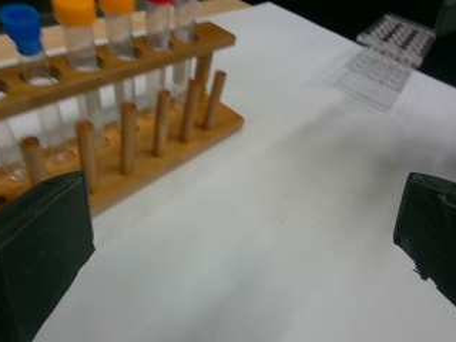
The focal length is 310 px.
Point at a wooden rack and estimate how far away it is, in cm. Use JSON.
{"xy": [156, 140], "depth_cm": 23.8}
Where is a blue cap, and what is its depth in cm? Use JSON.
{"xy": [17, 14], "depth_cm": 14.7}
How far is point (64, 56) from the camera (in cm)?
19.4
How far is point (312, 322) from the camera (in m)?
0.195
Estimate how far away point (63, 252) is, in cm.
7.2
